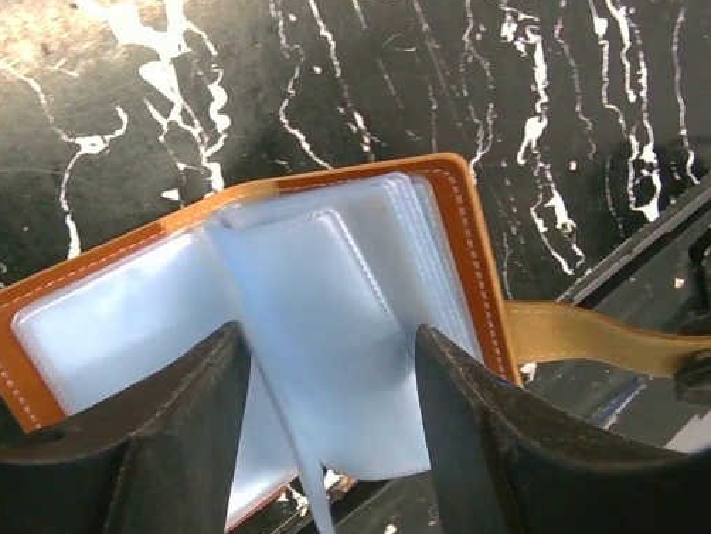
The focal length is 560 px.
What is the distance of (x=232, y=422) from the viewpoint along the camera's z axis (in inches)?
4.90

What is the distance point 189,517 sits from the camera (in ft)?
0.287

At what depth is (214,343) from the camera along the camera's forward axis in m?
0.123

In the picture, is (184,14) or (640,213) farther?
(640,213)

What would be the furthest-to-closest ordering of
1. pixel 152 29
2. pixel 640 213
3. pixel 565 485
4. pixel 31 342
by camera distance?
pixel 640 213 → pixel 152 29 → pixel 31 342 → pixel 565 485

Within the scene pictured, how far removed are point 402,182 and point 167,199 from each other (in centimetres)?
7.4

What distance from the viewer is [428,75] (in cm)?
20.1

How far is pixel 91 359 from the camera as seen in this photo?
0.138m

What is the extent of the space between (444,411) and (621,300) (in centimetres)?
21.6

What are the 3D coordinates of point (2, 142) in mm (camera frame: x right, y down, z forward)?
(-91, -32, 139)

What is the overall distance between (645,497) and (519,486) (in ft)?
0.074

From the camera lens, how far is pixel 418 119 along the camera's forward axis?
20.2cm

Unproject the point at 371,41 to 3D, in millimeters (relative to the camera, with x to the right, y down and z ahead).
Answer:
(5, -76, 187)

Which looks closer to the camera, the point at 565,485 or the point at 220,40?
the point at 565,485

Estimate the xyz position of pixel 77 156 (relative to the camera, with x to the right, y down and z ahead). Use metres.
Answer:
(-0.076, -0.030, 0.148)

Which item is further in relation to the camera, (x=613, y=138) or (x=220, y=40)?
(x=613, y=138)

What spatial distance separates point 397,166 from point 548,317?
53 millimetres

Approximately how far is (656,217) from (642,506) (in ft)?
0.908

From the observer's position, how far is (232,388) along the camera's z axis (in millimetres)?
124

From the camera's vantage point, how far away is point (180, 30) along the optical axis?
0.511 feet

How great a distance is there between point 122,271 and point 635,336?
12.6cm

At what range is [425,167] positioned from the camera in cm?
13.0

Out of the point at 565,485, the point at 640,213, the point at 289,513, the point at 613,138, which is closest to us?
the point at 565,485
